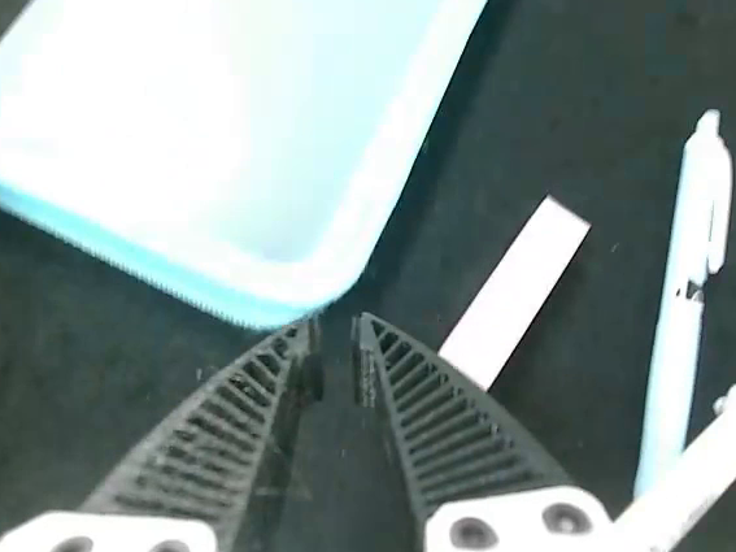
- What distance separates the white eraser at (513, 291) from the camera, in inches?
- 7.2 in
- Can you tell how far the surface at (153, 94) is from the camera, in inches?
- 8.0 in
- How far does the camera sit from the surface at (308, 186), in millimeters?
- 196 mm
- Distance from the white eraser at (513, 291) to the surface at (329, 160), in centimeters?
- 7.5 cm
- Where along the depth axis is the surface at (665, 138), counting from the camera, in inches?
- 8.5 in
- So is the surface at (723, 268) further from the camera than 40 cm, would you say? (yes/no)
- No
